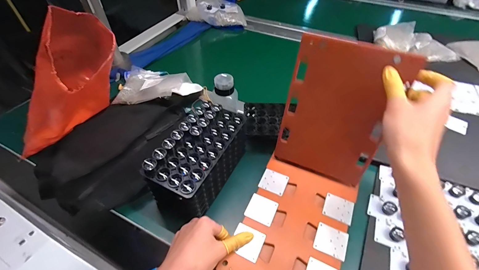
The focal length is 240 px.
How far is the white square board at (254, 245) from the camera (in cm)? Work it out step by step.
Edges: (233, 233), (262, 247)
Actual size ≈ 5.0 cm
Size in pixels = √((262 − 233)² + (247 − 233)²) = 32 px
Depth = focal length × actual size / size in pixels = 240 × 5.0 / 32 = 37.5 cm
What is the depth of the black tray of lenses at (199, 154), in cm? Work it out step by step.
Edges: (229, 111), (161, 213)
Actual size ≈ 23.3 cm
Size in pixels = √((229 − 161)² + (213 − 111)²) = 123 px
Depth = focal length × actual size / size in pixels = 240 × 23.3 / 123 = 45.5 cm
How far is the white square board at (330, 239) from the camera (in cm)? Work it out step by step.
Edges: (315, 235), (346, 248)
Actual size ≈ 5.4 cm
Size in pixels = √((346 − 315)² + (248 − 235)²) = 34 px
Depth = focal length × actual size / size in pixels = 240 × 5.4 / 34 = 38.1 cm
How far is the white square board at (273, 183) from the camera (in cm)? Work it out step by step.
Edges: (261, 177), (285, 187)
Actual size ≈ 5.0 cm
Size in pixels = √((285 − 261)² + (187 − 177)²) = 26 px
Depth = focal length × actual size / size in pixels = 240 × 5.0 / 26 = 46.2 cm
